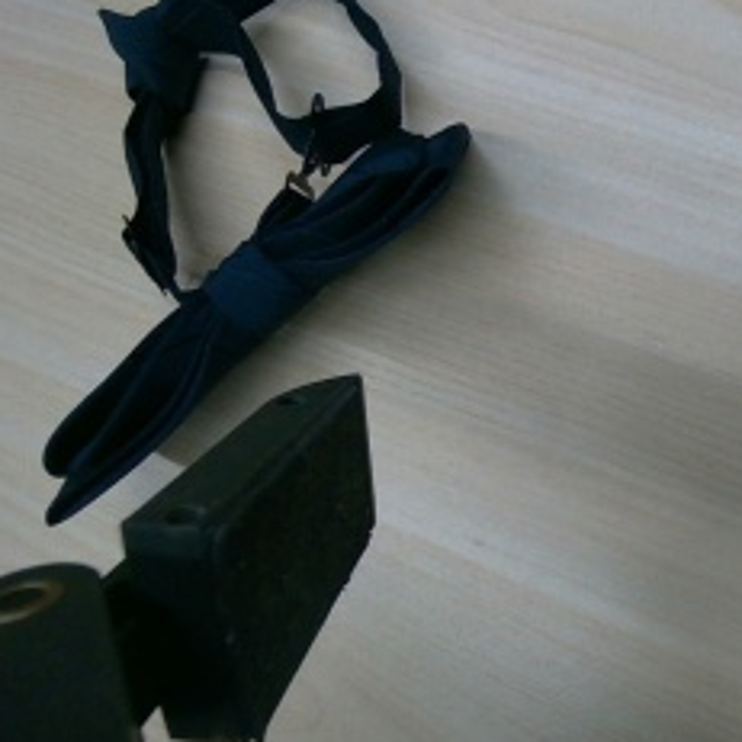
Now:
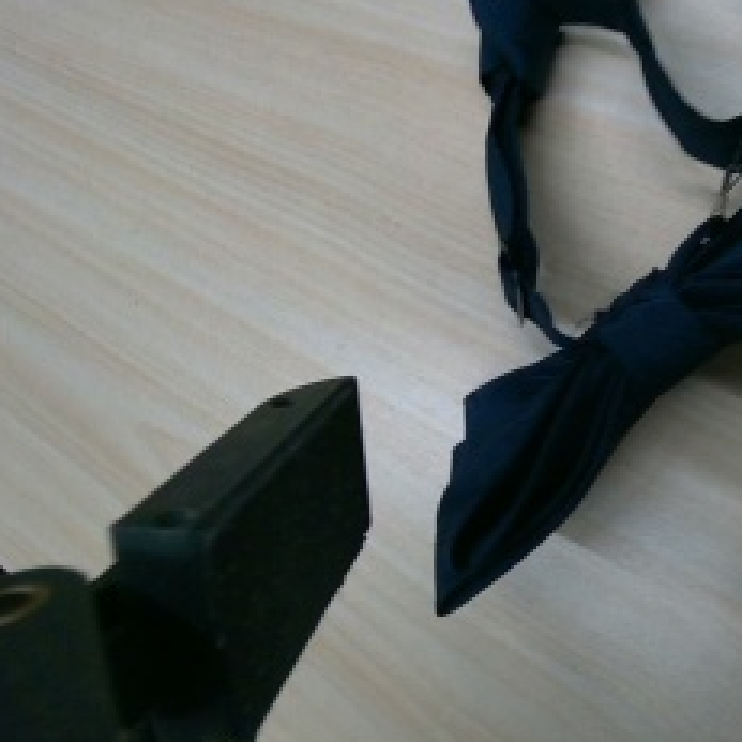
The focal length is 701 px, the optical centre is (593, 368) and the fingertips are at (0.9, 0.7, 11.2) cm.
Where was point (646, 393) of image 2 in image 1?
[244, 333]
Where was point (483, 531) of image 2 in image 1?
[77, 448]
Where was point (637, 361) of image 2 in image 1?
[232, 305]
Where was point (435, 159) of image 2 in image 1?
[99, 164]
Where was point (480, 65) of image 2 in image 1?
[126, 83]
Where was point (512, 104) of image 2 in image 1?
[151, 113]
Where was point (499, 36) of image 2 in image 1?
[133, 58]
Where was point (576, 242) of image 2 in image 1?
[220, 228]
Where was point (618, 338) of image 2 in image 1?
[216, 288]
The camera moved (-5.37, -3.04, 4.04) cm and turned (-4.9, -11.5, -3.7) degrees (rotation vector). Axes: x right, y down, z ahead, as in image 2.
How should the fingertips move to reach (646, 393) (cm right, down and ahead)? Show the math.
In image 1: (244, 333)
Lens distortion: small
With the camera's turn undone = (244, 333) rotated by (4.9, 11.5, 3.7) degrees = (408, 260)
Disparity in x = 408 − 646 = -238 px
Pixels from centre = 408 − 593 = -185 px
Depth = (focal length × move right − pixels from centre × move ahead) / disparity = (701 × (-5.37) − (-185) × 4.04) / (-238) = (-3764.37 − (-747.4)) / (-238) = -3016.97 / (-238) = 12.7 cm
Right of the camera = (x − centre x) × depth / focal length = (646 − 593) × 12.7 / 701 = 1.0 cm
Down from the camera = (y − centre y) × depth / focal length = (393 − 368) × 12.7 / 701 = 0.5 cm
Offset = (right, down, depth) − fingertips = (1.0, 0.5, 12.7) − (0.9, 0.7, 11.2) = (0.1, -0.2, 1.5) cm
Between the fingers? maybe
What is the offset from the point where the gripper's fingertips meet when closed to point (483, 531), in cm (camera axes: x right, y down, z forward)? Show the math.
In image 1: (77, 448)
Lens distortion: small
With the camera's turn undone = (77, 448) rotated by (4.9, 11.5, 3.7) degrees = (268, 357)
Disparity in x = 268 − 483 = -215 px
Pixels from centre = 268 − 593 = -325 px
Depth = (focal length × move right − pixels from centre × move ahead) / disparity = (701 × (-5.37) − (-325) × 4.04) / (-215) = (-3764.37 − (-1313)) / (-215) = -2451.37 / (-215) = 11.4 cm
Right of the camera = (x − centre x) × depth / focal length = (483 − 593) × 11.4 / 701 = -1.8 cm
Down from the camera = (y − centre y) × depth / focal length = (531 − 368) × 11.4 / 701 = 2.7 cm
Offset = (right, down, depth) − fingertips = (-1.8, 2.7, 11.4) − (0.9, 0.7, 11.2) = (-2.7, 2.0, 0.2) cm
Between the fingers? no
